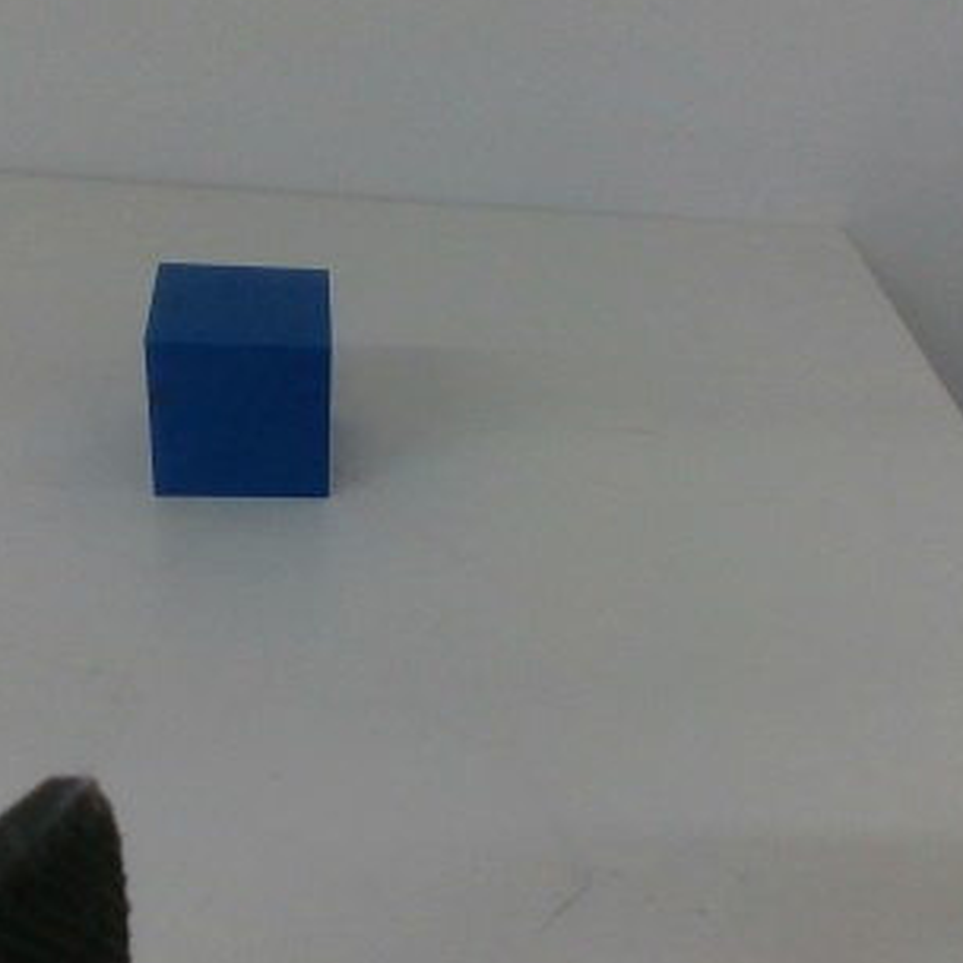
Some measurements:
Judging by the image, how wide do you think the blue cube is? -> 5.2 centimeters.
